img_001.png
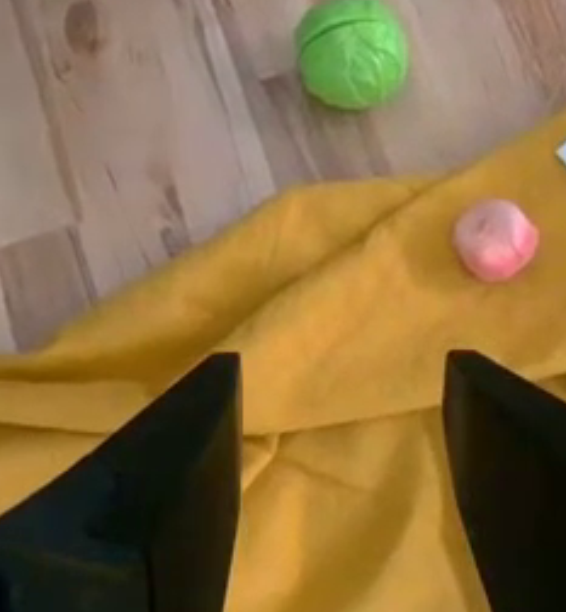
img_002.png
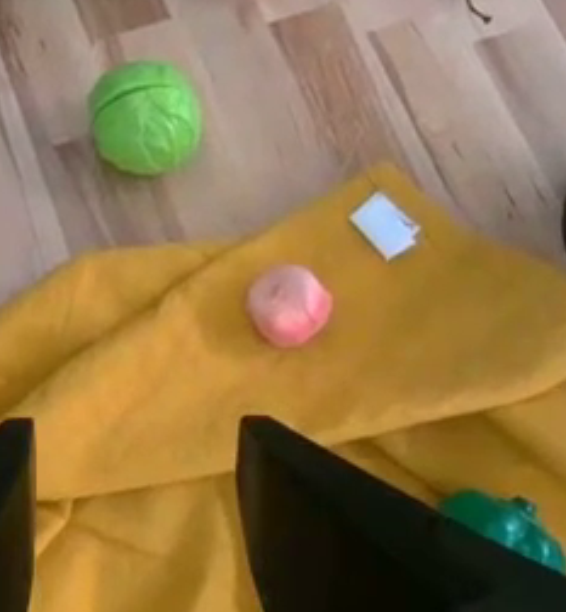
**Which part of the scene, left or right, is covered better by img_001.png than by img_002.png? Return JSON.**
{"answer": "left"}

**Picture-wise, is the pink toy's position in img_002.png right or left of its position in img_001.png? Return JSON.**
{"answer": "left"}

